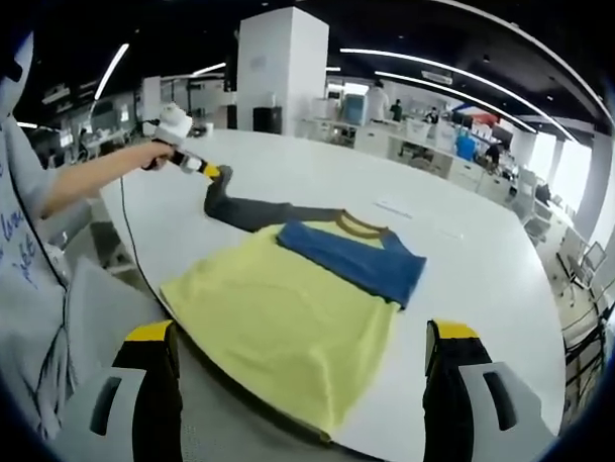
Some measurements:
(1) I'm trying to tell which is farther from the camera, the spot at (421,324) or the spot at (393,177).
A) the spot at (393,177)
B) the spot at (421,324)
Solution: A
(2) How do the spot at (287,413) and the spot at (322,299) compare, which is closer to the camera?
A) the spot at (322,299)
B) the spot at (287,413)
Solution: B
(3) How far apart, point to point, are the spot at (211,289) and the spot at (393,177)?
A) 32.1 inches
B) 64.8 inches
C) 130.9 inches
Solution: A
(4) Does the spot at (398,77) sit beyond the 84 inches mark from the camera?
A) Yes
B) No
Solution: A
(5) From this vantage point, how far off is the spot at (211,289)?
A) 2.7 inches
B) 12.5 inches
C) 5.8 inches
D) 26.9 inches
Solution: B
